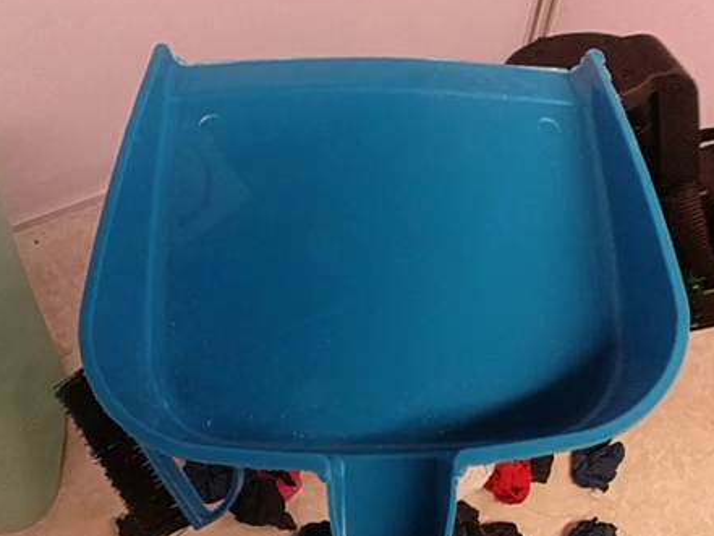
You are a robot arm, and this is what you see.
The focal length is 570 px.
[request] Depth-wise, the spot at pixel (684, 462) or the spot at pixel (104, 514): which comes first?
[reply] spot at pixel (104, 514)
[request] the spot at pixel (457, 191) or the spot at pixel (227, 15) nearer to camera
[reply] spot at pixel (457, 191)
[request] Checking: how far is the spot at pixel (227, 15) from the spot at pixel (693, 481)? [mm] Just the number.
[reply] 681
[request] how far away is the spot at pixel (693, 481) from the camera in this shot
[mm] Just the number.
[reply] 427
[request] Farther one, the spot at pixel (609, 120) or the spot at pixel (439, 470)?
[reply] spot at pixel (609, 120)
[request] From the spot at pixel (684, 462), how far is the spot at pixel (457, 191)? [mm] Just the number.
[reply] 459
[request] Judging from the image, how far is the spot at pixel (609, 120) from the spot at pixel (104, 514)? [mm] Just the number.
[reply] 424
